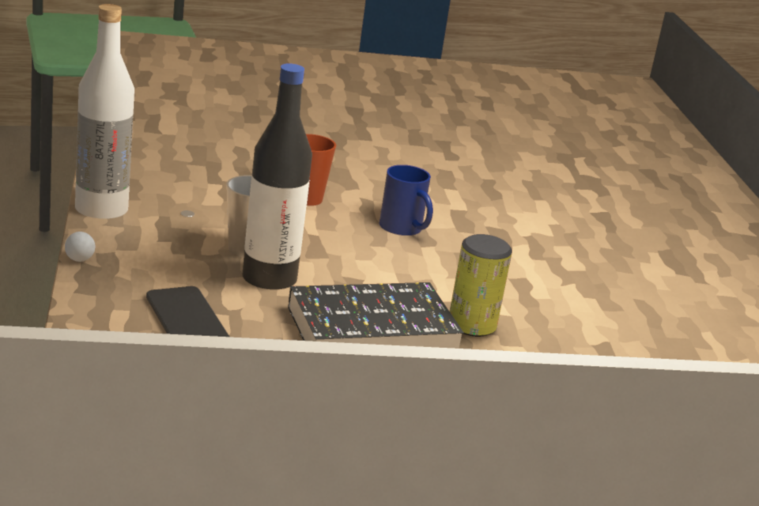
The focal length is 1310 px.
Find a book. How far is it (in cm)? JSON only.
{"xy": [374, 315], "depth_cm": 166.6}
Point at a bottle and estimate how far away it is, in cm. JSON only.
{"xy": [104, 126], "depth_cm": 181.2}
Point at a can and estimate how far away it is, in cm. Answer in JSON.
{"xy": [480, 284], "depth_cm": 167.8}
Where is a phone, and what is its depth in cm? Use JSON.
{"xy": [185, 311], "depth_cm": 165.8}
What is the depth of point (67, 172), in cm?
374.5
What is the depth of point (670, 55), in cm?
271.6
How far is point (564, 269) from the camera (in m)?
1.93
